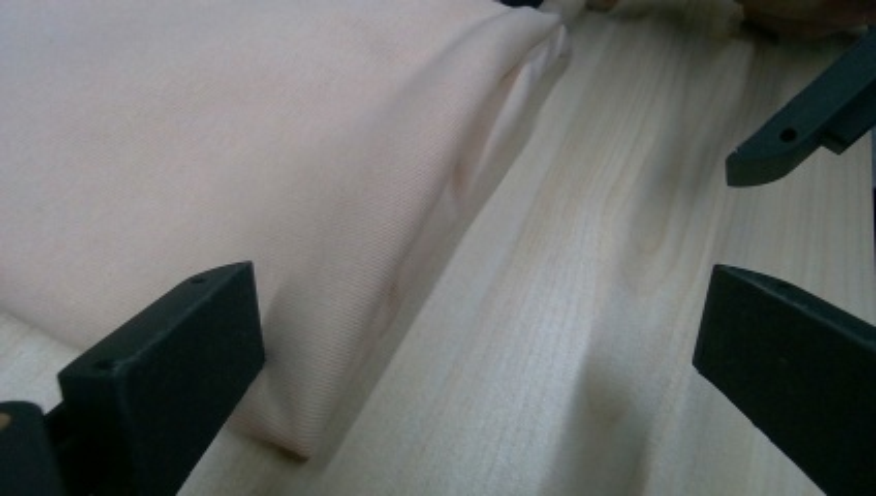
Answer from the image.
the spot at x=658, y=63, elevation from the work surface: 0.0 cm
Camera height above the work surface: 10.5 cm
